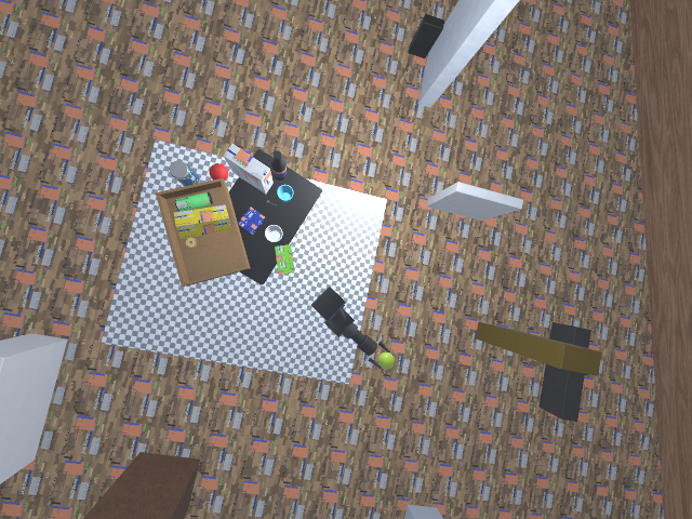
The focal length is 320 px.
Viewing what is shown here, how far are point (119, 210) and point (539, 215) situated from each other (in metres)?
2.990

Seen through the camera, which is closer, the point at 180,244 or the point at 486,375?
the point at 180,244

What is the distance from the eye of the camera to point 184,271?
1.310 metres

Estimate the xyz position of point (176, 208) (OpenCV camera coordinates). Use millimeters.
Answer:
(-679, -206, 1300)

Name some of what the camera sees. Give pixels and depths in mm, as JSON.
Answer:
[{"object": "can", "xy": [194, 201], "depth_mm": 1304}, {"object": "jar", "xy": [184, 173], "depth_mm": 1213}, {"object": "box", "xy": [284, 260], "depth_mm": 1329}]

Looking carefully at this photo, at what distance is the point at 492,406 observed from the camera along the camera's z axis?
2.407 metres

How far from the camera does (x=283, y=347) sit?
1393 millimetres

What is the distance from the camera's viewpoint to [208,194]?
131.9cm

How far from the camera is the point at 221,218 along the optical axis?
1269 millimetres

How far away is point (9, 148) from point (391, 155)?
7.931 ft

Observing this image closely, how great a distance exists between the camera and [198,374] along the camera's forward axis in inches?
82.15

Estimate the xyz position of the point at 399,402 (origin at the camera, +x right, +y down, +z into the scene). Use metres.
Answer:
(0.379, 1.015, 2.293)

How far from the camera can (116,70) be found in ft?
6.845

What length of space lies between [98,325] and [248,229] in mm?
1400

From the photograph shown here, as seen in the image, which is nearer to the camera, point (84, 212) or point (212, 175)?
point (212, 175)

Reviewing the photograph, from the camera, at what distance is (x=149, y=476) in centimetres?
181.7

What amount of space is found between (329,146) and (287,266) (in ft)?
4.186

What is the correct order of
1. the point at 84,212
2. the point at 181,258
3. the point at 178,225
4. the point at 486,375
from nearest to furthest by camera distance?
the point at 178,225, the point at 181,258, the point at 84,212, the point at 486,375
